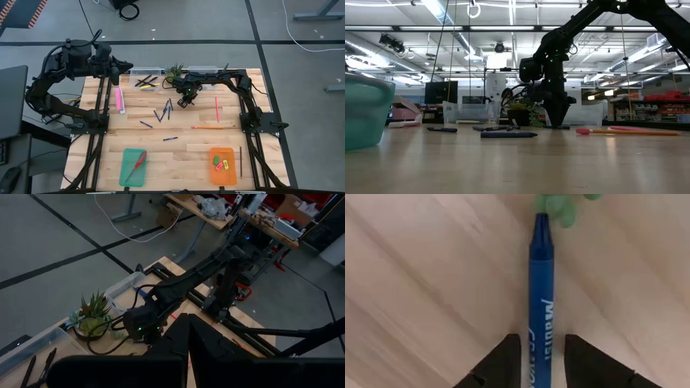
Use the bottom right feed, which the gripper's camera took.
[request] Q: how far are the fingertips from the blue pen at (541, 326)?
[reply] Roughly 0.016 m.
